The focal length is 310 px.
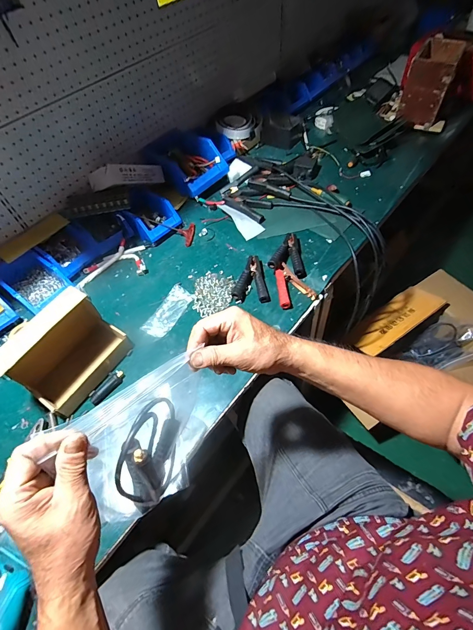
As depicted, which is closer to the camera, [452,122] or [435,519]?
[435,519]

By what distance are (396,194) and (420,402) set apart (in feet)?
2.462

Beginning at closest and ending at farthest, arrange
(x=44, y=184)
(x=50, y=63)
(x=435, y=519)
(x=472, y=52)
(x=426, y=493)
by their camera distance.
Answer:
(x=435, y=519)
(x=426, y=493)
(x=50, y=63)
(x=44, y=184)
(x=472, y=52)

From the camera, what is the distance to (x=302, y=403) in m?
0.669

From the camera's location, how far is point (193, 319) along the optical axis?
74.2 cm

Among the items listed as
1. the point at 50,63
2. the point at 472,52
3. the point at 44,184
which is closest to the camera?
the point at 50,63

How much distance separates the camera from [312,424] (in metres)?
0.605

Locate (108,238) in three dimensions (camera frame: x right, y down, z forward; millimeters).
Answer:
(-350, -209, 856)

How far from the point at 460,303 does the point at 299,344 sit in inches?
44.47

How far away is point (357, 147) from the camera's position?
1.030 metres

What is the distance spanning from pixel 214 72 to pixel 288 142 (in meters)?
0.336

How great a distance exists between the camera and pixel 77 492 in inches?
11.12

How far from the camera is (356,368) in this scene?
0.378 metres

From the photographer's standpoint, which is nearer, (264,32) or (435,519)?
(435,519)

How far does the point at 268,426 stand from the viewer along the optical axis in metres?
0.632

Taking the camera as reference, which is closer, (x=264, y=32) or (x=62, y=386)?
(x=62, y=386)

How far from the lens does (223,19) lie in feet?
3.149

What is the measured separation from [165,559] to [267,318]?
1.640ft

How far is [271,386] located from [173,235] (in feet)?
1.713

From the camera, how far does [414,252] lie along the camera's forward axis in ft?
6.694

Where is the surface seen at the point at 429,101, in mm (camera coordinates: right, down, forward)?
(600, -662, 971)

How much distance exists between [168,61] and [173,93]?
0.083 meters

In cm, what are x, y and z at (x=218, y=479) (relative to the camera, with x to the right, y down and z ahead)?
(-7.4, 68.1, 129.5)
